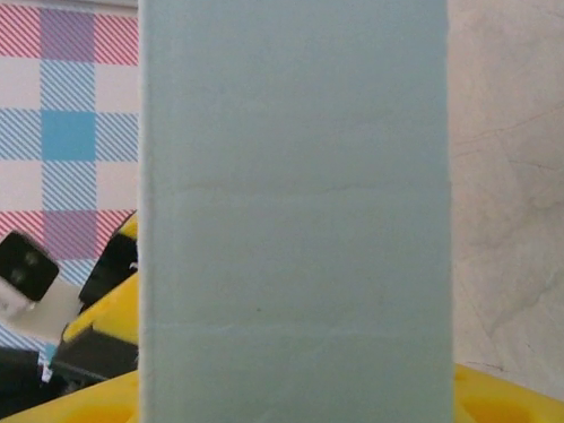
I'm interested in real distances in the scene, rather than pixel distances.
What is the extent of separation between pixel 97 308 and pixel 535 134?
233 millimetres

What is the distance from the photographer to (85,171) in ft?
2.581

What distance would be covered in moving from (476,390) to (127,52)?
33.70 inches

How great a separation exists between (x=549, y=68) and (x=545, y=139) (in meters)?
0.030

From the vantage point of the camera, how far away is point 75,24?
0.777 metres

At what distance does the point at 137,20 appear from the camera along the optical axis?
2.648ft

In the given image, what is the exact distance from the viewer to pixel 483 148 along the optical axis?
22.7 centimetres

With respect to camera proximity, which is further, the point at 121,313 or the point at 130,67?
the point at 130,67

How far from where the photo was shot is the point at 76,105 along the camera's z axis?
30.71 inches

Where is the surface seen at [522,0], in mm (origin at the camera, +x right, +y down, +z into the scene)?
(111, -97, 201)

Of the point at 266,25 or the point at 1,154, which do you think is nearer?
the point at 266,25

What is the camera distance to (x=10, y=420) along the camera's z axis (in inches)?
2.69

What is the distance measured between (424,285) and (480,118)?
0.650ft

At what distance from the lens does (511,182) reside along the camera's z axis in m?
0.209

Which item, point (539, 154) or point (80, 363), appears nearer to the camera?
point (539, 154)

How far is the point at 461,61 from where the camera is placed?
24.1 centimetres

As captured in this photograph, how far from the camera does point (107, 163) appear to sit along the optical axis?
2.615 ft

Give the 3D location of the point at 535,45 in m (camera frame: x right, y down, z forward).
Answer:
(0.113, -0.074, 0.194)

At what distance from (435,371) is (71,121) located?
0.838 meters

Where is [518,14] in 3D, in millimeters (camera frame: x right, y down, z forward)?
(110, -92, 203)

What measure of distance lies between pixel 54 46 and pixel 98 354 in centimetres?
71.2

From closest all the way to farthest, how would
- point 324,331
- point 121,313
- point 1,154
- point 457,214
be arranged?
point 324,331 → point 121,313 → point 457,214 → point 1,154

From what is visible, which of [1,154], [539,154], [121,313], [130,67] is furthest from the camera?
[130,67]
